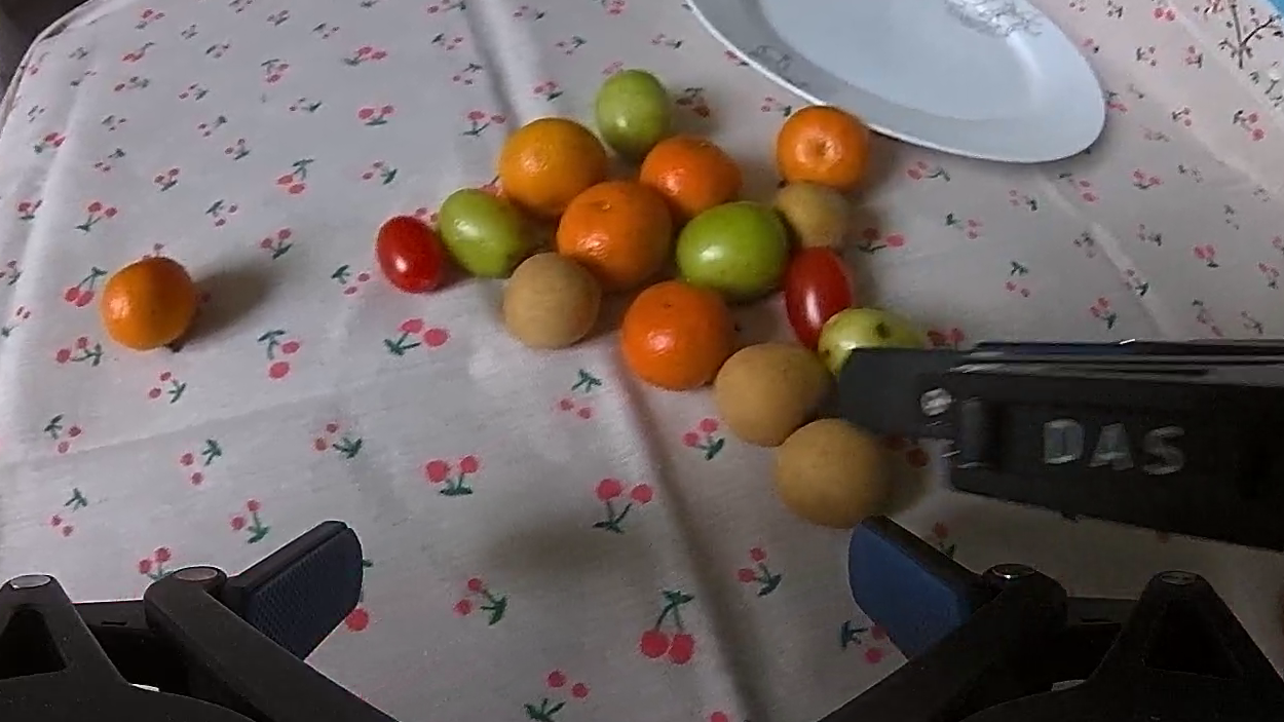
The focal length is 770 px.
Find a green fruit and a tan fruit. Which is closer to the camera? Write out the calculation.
Green fruit: pixel (731, 251), depth ≈ 21.4 cm
Tan fruit: pixel (771, 385), depth ≈ 18.9 cm
Depths: 18.9 < 21.4
Closer to the camera: tan fruit
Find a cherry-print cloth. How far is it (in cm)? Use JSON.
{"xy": [583, 557], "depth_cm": 18.3}
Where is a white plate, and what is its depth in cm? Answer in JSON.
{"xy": [885, 28], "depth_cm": 31.9}
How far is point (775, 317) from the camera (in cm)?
22.4
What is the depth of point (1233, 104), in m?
0.283
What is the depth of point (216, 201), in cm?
25.0
